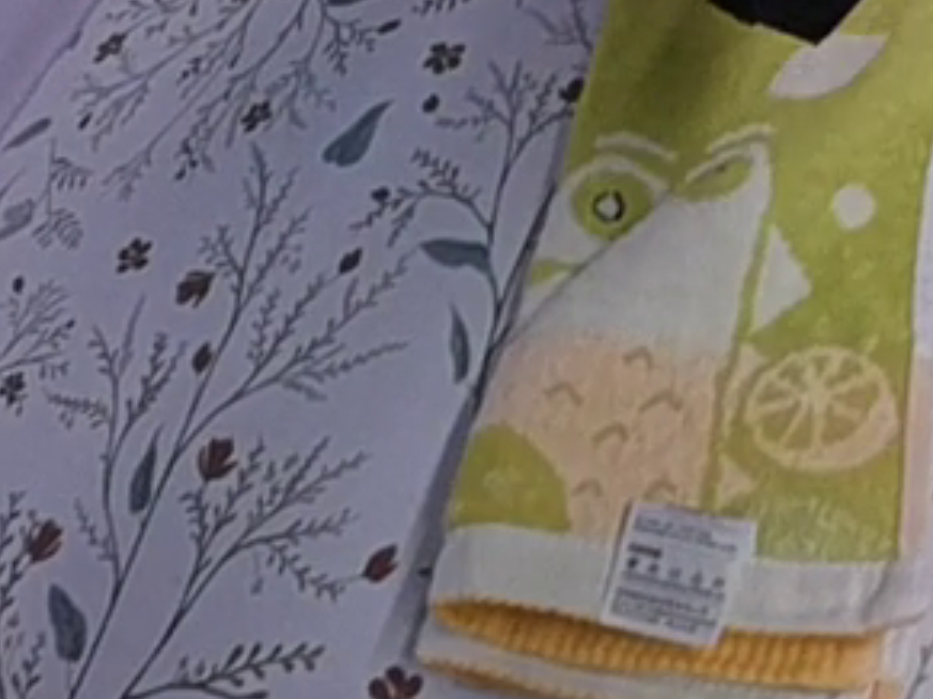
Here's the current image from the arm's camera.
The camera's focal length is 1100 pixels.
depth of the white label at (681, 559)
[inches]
10.1

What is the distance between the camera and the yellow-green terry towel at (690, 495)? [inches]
10.7

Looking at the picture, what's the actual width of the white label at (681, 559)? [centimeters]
2.9

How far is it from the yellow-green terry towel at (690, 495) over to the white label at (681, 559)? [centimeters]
2.0

